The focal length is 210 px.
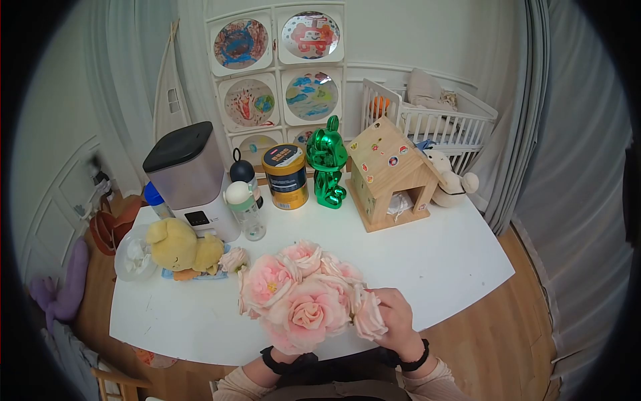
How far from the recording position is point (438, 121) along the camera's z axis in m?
1.209

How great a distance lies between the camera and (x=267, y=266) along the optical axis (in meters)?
0.250

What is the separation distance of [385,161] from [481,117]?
1427 mm

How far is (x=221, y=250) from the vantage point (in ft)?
1.630

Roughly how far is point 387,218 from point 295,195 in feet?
0.943

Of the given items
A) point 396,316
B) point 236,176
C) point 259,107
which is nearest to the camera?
point 396,316

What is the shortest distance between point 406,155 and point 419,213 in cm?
23.9

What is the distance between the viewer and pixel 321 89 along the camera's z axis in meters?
1.446

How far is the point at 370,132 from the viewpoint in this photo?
593 mm

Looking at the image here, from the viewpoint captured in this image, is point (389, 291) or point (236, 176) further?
point (236, 176)

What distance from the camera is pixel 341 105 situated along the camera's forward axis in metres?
1.523

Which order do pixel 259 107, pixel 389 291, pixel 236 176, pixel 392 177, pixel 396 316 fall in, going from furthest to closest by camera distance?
pixel 259 107, pixel 236 176, pixel 392 177, pixel 389 291, pixel 396 316

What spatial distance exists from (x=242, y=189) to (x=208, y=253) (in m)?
0.188

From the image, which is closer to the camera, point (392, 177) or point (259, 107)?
point (392, 177)

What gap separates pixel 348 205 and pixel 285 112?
3.735 ft

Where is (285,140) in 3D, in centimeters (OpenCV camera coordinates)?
(-33.6, -47.1, 166.8)

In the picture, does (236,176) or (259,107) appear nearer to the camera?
(236,176)

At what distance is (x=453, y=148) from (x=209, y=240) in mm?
1713

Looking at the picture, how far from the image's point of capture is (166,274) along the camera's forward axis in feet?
1.481

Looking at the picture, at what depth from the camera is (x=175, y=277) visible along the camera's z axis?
429 millimetres

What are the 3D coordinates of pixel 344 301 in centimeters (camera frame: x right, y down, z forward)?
(2.4, 13.6, 24.1)

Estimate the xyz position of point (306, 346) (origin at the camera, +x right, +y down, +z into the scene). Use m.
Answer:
(-0.021, 0.161, 0.178)

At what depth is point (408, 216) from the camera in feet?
2.007
